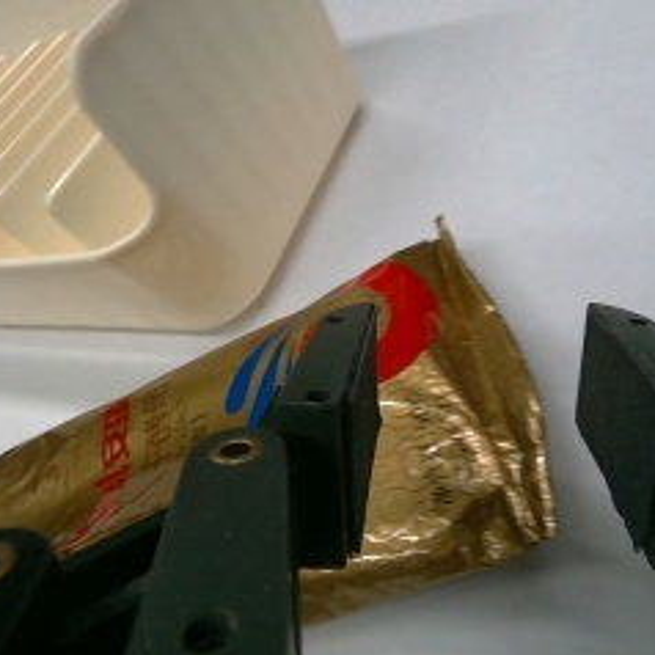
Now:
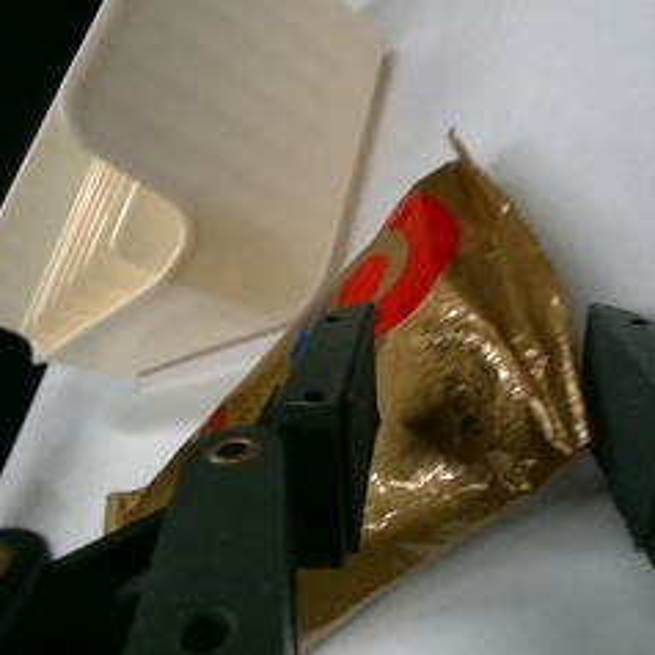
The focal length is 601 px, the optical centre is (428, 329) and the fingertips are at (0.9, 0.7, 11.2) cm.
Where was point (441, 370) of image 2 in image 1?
[419, 439]
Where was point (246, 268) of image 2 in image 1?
[189, 268]
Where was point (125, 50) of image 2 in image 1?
[149, 21]
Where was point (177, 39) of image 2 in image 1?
[197, 27]
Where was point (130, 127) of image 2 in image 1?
[129, 95]
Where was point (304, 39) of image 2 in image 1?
[299, 67]
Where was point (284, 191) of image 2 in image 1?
[246, 205]
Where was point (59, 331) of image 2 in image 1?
out of view
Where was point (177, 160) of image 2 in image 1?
[160, 141]
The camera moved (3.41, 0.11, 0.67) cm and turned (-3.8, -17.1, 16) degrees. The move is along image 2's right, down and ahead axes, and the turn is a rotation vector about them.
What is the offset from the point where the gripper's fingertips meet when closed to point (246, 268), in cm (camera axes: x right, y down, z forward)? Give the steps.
In image 1: (189, 268)
Lens distortion: small
Corrected for the turn = (189, 268) rotated by (3.8, 17.1, -16) degrees = (365, 273)
Disparity in x = 365 − 246 = 119 px
Pixels from centre = 365 − 428 = -63 px
Depth = (focal length × move right − pixels from centre × move ahead) ÷ disparity = (601 × 3.41 − (-63) × 0.67) ÷ 119 = (2049.41 − (-42.21)) ÷ 119 = 2091.62 ÷ 119 = 17.6 cm
Right of the camera = (x − centre x) × depth ÷ focal length = (246 − 428) × 17.6 ÷ 601 = -5.3 cm
Down from the camera = (y − centre y) × depth ÷ focal length = (268 − 329) × 17.6 ÷ 601 = -1.8 cm
From the fingertips = (right, down, depth) − fingertips = (-5.3, -1.8, 17.6) − (0.9, 0.7, 11.2) = (-6.2, -2.5, 6.4) cm
If I closed now, would that point be between the fingertips? no
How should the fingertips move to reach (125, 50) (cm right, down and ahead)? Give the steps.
In image 1: (149, 21)
Lens distortion: small
Corrected for the turn = (149, 21) rotated by (3.8, 17.1, -16) degrees = (267, 64)
Disparity in x = 267 − 125 = 142 px
Pixels from centre = 267 − 428 = -161 px
Depth = (focal length × move right − pixels from centre × move ahead) ÷ disparity = (601 × 3.41 − (-161) × 0.67) ÷ 142 = (2049.41 − (-107.87)) ÷ 142 = 2157.28 ÷ 142 = 15.2 cm
Right of the camera = (x − centre x) × depth ÷ focal length = (125 − 428) × 15.2 ÷ 601 = -7.7 cm
Down from the camera = (y − centre y) × depth ÷ focal length = (50 − 329) × 15.2 ÷ 601 = -7.1 cm
From the fingertips = (right, down, depth) − fingertips = (-7.7, -7.1, 15.2) − (0.9, 0.7, 11.2) = (-8.6, -7.8, 4.0) cm
If I closed now, would that point be between the fingertips? no
